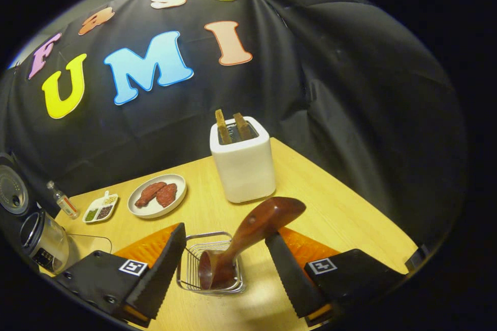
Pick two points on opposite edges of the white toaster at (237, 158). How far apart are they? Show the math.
Physical size ≈ 10.8 cm
Edges: (215, 164), (271, 151)
Apparent size = √((271 − 215)² + (164 − 151)²) = 57 px
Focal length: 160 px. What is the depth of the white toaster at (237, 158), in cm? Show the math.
Depth = focal length × physical size / apparent size = 160 × 10.8 / 57 = 30.3 cm
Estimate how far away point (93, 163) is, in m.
0.610
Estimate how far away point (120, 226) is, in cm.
35.8
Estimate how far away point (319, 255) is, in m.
0.074
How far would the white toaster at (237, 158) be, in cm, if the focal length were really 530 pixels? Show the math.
Depth = focal length × physical size / apparent size = 530 × 10.8 / 57 = 100.4 cm
